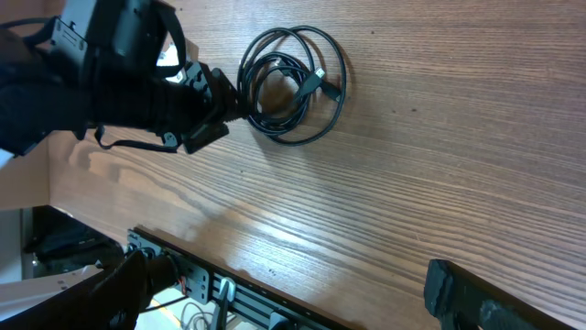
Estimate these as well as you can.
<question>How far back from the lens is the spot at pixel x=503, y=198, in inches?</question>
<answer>12.4 in</answer>
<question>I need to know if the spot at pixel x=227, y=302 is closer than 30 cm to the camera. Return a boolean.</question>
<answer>false</answer>
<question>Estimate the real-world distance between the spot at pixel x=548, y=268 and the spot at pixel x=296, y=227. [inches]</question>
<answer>11.5 in</answer>
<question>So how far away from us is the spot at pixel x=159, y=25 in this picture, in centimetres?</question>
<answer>24.9 cm</answer>
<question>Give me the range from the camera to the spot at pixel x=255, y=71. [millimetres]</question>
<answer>448 mm</answer>
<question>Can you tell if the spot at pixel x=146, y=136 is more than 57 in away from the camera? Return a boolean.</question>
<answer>false</answer>
